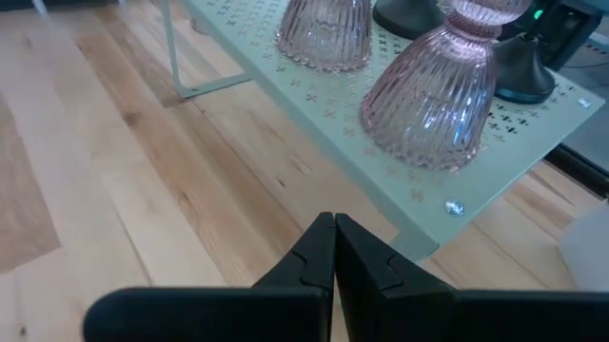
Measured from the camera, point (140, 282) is 0.228 m away.
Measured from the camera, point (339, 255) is 0.087 m away.
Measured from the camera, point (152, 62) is 0.399 m away.
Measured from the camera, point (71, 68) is 0.368 m away.
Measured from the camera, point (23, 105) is 0.320 m away.
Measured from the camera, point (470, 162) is 0.163 m away.
